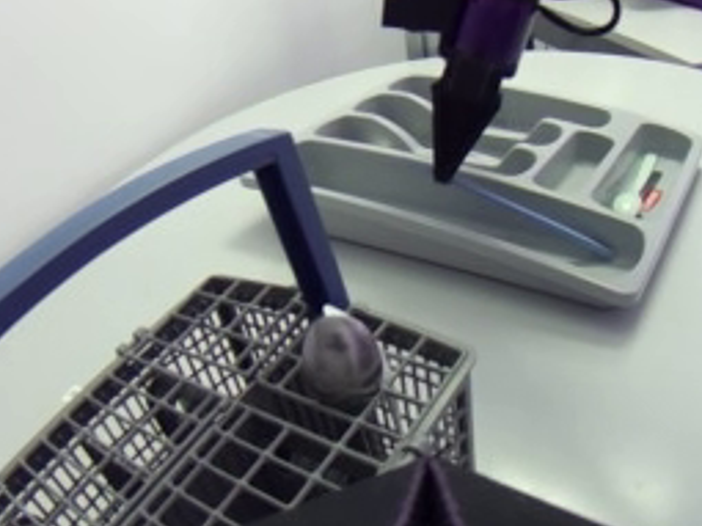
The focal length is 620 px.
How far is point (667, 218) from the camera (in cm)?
45.6
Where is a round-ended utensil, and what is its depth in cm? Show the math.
Location: (337, 356)
Edge pixels: (303, 334), (381, 386)
Apparent size = sqrt((381 - 303)^2 + (386 - 334)^2) = 94 px
Actual size: about 3.4 cm
Distance = focal length * actual size / apparent size = 620 * 3.4 / 94 = 22.4 cm
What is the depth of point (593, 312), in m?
0.431
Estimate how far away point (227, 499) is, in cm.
19.8
